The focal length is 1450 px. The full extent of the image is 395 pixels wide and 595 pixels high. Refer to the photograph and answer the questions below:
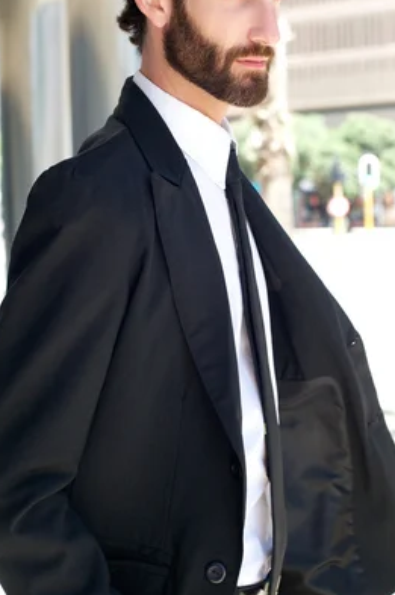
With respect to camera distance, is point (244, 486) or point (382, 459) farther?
point (382, 459)

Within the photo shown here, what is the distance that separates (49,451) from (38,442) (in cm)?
1

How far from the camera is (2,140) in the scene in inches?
701

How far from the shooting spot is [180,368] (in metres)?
1.54

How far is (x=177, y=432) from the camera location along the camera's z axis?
154cm

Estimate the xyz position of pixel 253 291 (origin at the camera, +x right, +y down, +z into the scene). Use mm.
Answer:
(63, -7, 1637)

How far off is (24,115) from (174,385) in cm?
1629

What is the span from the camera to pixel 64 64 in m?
17.1

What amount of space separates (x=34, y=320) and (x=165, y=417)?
0.57ft

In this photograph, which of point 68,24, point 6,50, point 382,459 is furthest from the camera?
point 6,50

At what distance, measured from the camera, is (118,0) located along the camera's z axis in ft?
33.2

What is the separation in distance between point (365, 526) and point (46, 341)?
1.84 ft

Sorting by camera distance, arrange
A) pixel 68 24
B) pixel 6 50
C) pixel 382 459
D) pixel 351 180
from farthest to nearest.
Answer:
pixel 351 180
pixel 6 50
pixel 68 24
pixel 382 459

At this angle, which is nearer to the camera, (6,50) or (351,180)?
(6,50)

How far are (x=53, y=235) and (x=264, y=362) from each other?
288 millimetres

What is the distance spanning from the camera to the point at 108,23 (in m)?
10.1

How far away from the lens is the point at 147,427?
1.53m

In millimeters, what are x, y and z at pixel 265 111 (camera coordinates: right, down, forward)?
(925, -2529, 19714)

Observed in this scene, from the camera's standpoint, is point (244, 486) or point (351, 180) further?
point (351, 180)

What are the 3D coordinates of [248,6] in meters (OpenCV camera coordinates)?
(0.06, -0.33, 1.64)

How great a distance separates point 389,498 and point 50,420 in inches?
21.3

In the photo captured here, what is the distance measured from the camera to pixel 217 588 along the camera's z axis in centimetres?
152

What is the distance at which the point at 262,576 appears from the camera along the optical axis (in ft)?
5.36
